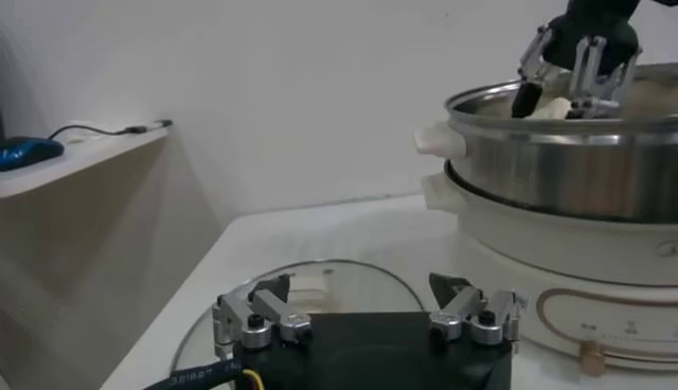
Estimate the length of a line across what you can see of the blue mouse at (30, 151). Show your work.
Physical size ≈ 4.0 cm
Opposite edges: (27, 136), (33, 163)
Apparent size = √((33 - 27)² + (163 - 136)²) = 28 px
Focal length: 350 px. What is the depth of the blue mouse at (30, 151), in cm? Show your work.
Distance from the camera = focal length · physical size / apparent size = 350 · 4.0 / 28 = 50.0 cm
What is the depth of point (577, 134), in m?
0.237
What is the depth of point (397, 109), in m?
0.657
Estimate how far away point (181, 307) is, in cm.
47.7
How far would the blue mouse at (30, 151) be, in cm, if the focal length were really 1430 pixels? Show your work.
Distance from the camera = focal length · physical size / apparent size = 1430 · 4.0 / 28 = 204.3 cm
